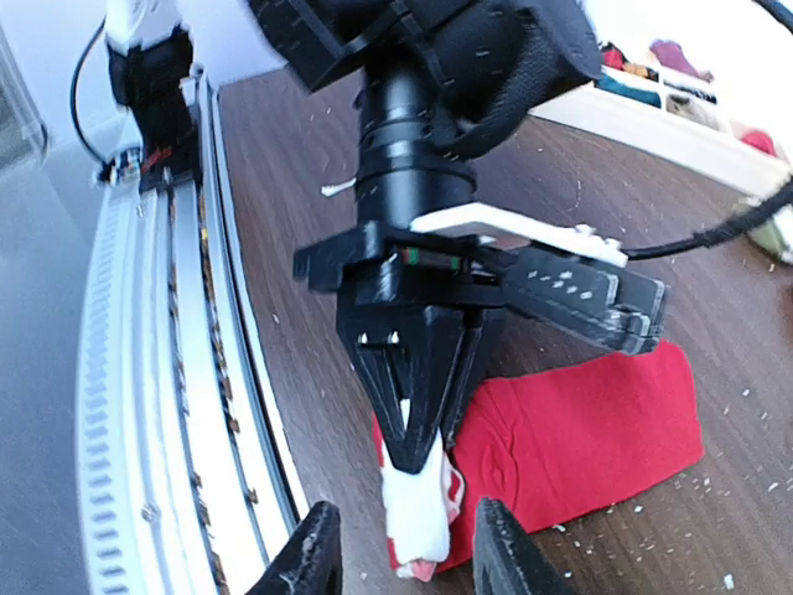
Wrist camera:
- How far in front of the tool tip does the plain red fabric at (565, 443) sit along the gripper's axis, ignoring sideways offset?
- ~9.0 centimeters
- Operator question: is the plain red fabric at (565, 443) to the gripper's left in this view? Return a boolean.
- false
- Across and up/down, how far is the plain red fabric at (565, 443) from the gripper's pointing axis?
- right by 8.4 centimeters / down by 6.4 centimeters
